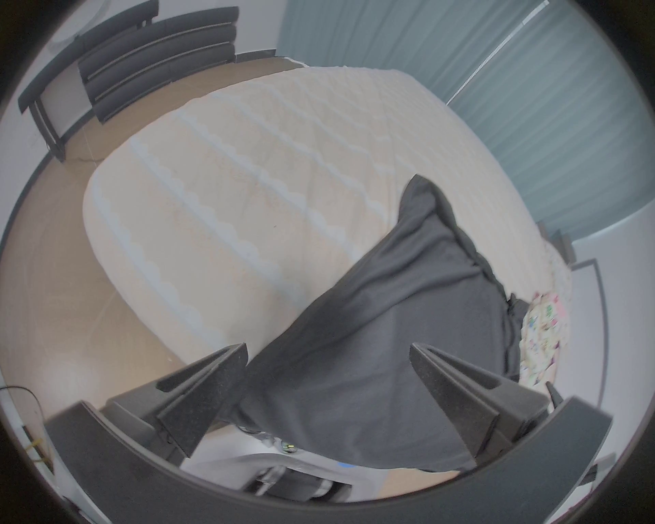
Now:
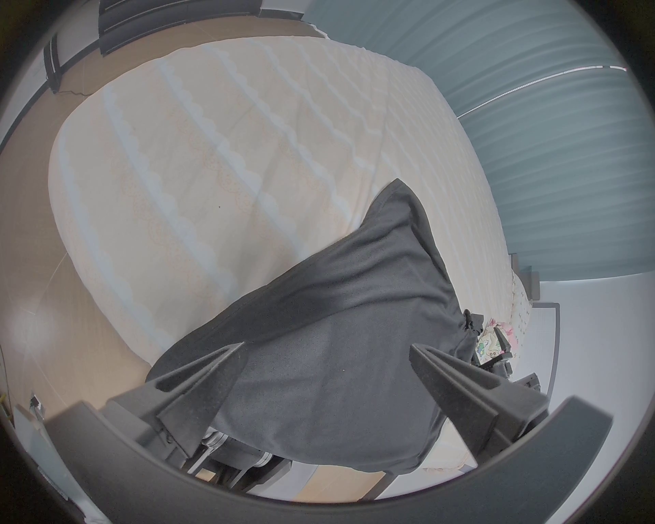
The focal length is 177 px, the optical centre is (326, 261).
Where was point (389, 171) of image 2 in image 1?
[406, 170]
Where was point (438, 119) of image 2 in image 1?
[431, 111]
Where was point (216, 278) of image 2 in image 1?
[284, 289]
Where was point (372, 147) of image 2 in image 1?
[385, 152]
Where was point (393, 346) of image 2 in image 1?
[452, 330]
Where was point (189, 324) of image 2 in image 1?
[265, 337]
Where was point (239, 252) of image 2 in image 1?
[301, 263]
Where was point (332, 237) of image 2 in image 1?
[376, 236]
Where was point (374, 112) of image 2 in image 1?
[377, 121]
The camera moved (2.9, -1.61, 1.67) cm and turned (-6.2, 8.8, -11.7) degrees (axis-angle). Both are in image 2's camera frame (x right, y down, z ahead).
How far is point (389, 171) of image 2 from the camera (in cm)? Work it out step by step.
In image 1: (406, 170)
Lens distortion: too large to triangulate
Depth ≈ 26.0 cm
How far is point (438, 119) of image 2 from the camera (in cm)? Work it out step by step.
In image 1: (431, 111)
Lens distortion: too large to triangulate
Depth ≈ 47.2 cm
